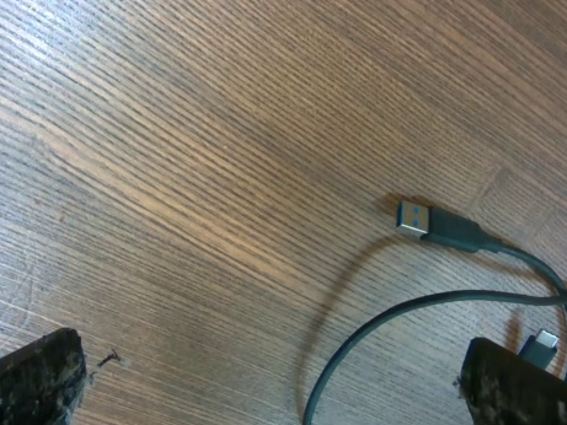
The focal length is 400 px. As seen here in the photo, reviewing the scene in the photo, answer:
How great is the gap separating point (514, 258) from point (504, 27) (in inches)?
4.07

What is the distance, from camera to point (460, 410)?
20.8 centimetres

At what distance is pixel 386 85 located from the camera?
160 mm

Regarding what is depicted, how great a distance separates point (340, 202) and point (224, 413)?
0.111m

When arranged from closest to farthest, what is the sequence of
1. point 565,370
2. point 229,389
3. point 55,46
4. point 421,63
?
point 55,46, point 421,63, point 229,389, point 565,370

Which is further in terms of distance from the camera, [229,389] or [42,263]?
[229,389]

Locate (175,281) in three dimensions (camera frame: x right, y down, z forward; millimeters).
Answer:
(-45, 29, 164)

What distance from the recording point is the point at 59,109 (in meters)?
0.141

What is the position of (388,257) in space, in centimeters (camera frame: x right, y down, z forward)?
(4.6, 2.0, 17.8)

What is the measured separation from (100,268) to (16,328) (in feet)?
0.138

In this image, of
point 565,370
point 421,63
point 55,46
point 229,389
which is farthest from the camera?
point 565,370

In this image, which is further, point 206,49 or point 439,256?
point 439,256

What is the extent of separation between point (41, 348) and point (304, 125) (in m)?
0.115

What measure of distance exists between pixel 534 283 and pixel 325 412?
0.121 m

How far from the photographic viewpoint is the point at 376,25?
0.154 meters

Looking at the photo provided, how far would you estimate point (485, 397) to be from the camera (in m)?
0.086

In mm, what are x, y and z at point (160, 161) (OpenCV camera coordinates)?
(-47, -19, 151)

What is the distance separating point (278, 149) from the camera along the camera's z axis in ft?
0.519

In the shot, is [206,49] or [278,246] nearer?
[206,49]

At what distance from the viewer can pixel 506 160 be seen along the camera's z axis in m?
0.177

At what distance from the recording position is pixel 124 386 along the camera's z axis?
0.561ft

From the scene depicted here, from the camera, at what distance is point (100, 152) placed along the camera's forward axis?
0.147 meters
